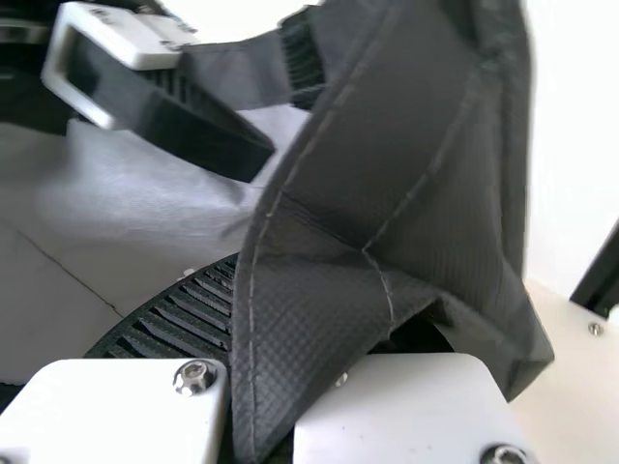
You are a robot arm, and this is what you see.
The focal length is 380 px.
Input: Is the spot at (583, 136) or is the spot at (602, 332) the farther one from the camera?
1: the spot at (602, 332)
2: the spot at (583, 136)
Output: 1
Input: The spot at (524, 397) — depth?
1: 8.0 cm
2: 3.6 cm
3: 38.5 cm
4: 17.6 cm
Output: 3
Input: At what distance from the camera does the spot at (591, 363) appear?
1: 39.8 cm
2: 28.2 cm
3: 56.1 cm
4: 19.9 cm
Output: 1
